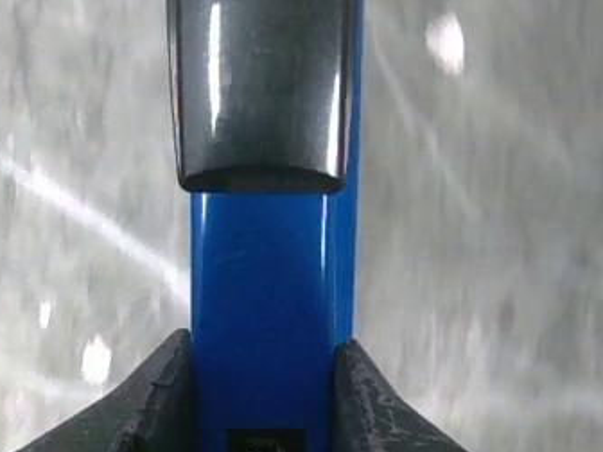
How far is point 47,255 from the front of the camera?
17.0 centimetres

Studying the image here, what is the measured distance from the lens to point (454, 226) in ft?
0.591

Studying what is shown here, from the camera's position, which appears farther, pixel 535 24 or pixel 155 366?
pixel 535 24

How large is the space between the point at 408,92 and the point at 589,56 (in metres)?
0.044

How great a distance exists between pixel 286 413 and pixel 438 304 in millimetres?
71

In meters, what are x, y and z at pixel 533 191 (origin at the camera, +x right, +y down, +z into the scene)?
(0.054, -0.008, 0.182)

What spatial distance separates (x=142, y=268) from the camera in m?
0.173

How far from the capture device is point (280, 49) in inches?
4.17

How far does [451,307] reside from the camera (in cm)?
18.1

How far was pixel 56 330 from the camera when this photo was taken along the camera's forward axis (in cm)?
17.2

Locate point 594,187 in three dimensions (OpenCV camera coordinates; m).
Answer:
(0.069, -0.009, 0.183)

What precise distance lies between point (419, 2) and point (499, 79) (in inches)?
1.00

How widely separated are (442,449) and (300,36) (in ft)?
0.186

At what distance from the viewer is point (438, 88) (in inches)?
6.99

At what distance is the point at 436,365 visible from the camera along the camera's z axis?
182 millimetres

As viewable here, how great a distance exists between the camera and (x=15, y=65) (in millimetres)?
167

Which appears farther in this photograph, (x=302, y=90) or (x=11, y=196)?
(x=11, y=196)

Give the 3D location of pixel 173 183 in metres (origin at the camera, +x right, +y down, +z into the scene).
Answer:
(-0.028, -0.009, 0.172)

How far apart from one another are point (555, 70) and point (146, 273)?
105 millimetres

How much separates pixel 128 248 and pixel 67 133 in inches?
1.11

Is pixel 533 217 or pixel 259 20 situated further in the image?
pixel 533 217
